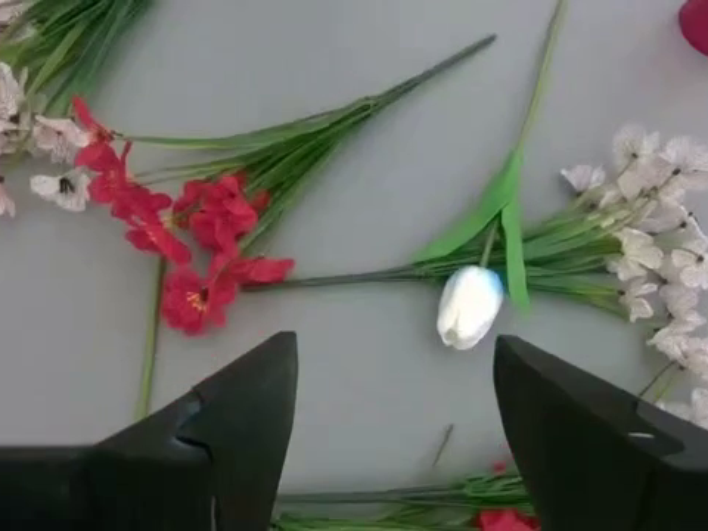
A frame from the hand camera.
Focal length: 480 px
Question: depth of the point at (552, 22)
I need it in cm.
Answer: About 37.3 centimeters from the camera.

Question: need distance the point at (552, 22) to the point at (382, 37)
I need it in cm.
Answer: I'd say 14.2 centimeters.

Question: i need the depth for the point at (310, 500)
I need it in cm.
Answer: Roughly 24.4 centimeters.

Question: How far from the camera would you say the point at (304, 260) is in cm?
Answer: About 28.2 centimeters.

Question: How far is the point at (47, 201) from the point at (304, 260) in cm?
Answer: Just about 14.8 centimeters.

